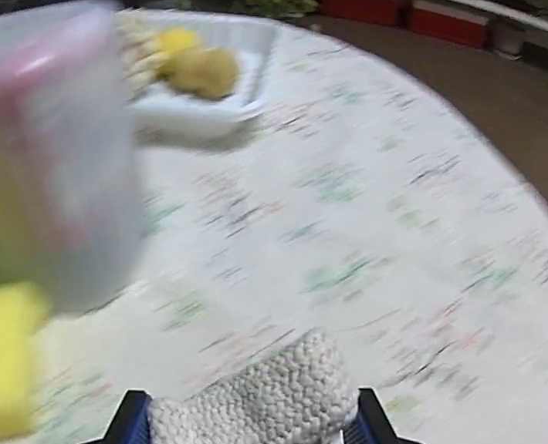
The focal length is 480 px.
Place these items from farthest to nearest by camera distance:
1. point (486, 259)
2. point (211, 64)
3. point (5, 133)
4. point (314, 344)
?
point (211, 64) > point (486, 259) > point (5, 133) > point (314, 344)

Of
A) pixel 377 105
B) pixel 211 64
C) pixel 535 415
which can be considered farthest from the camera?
pixel 377 105

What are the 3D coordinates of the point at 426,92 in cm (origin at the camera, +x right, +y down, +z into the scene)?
(14.3, -12.4, 42.0)

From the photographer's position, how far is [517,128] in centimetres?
138.0

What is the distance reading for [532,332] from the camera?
0.222m

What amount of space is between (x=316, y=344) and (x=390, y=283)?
5.74 inches

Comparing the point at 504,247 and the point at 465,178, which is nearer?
the point at 504,247

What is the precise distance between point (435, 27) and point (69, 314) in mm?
2029

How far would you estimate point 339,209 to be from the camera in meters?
0.282

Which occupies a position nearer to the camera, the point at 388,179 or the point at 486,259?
the point at 486,259

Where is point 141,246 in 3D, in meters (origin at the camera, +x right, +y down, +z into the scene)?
(-0.069, 0.012, 0.241)

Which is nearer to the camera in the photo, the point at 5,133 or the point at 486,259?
the point at 5,133

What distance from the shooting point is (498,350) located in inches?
8.43

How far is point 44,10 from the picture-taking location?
0.619 ft

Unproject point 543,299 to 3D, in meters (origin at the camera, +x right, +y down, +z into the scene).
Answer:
(0.155, 0.040, 0.237)

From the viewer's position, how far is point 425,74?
1568 millimetres

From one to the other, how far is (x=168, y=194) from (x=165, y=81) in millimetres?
155

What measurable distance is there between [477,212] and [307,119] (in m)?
0.144

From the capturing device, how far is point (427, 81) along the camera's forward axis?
1.531m

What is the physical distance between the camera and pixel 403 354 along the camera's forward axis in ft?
0.690

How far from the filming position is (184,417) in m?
0.104

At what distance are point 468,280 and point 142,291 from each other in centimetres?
17.5

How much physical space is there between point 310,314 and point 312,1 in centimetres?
177.5
